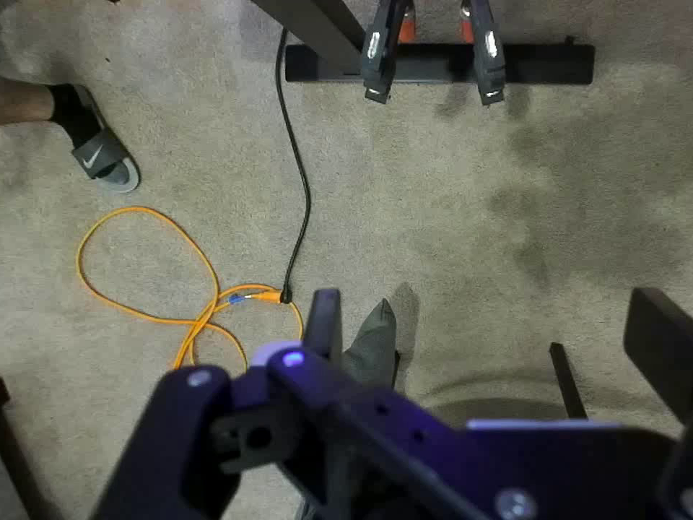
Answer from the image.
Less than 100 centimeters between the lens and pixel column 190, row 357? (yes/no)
No.
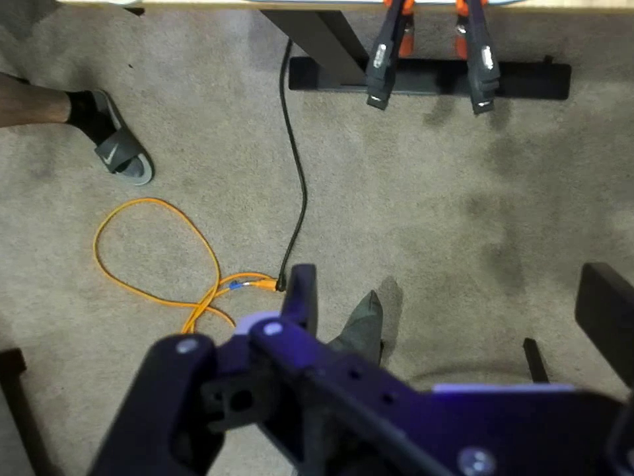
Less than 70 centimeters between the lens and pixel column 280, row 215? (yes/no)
No.
